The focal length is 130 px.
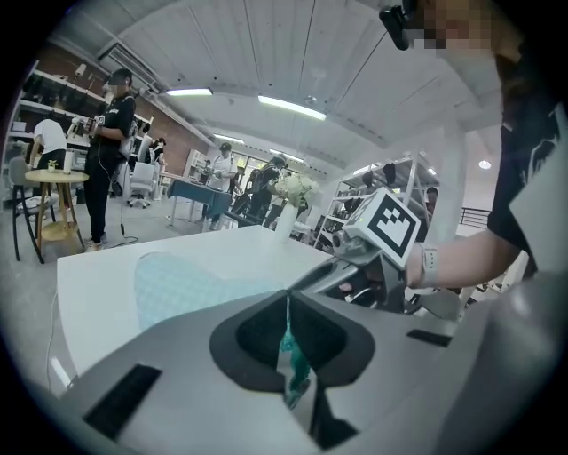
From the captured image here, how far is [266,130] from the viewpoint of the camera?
3452 millimetres

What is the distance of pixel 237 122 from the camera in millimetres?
3283

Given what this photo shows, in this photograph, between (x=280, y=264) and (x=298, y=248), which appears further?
(x=298, y=248)

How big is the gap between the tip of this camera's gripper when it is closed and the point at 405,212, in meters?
0.152

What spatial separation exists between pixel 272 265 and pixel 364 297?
0.885 ft

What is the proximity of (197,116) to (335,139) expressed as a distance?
4.303m

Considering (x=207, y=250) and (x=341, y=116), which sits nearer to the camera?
(x=207, y=250)

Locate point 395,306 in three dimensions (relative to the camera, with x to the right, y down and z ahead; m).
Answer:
(0.122, 0.089, 0.112)

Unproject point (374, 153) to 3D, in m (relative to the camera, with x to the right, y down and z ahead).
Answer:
(2.082, -1.755, 2.626)

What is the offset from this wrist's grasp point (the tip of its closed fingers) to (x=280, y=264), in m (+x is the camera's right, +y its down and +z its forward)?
(-0.027, 0.058, 0.280)

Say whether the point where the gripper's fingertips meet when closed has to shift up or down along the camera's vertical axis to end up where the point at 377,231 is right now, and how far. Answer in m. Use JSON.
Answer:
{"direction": "up", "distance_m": 0.049}

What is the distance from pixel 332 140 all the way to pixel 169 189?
366.6 centimetres

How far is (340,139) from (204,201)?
321.5 cm

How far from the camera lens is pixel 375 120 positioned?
172.4 centimetres

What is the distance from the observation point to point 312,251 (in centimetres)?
65.1

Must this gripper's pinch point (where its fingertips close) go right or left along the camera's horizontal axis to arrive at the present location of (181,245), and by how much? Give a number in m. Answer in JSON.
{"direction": "left", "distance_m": 0.267}

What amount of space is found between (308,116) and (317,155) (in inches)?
64.87

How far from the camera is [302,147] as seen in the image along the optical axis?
3871 millimetres

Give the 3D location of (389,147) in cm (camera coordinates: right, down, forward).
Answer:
(208.7, -162.7, 209.4)

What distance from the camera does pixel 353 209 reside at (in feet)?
6.019

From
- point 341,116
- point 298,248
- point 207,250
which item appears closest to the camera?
point 207,250

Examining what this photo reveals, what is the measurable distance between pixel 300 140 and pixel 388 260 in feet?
14.196

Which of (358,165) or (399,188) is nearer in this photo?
(399,188)

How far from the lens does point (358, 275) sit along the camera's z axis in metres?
0.132

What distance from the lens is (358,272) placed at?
130 millimetres

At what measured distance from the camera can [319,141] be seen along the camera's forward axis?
10.735 ft

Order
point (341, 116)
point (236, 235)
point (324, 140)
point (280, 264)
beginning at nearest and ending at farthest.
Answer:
1. point (280, 264)
2. point (236, 235)
3. point (341, 116)
4. point (324, 140)
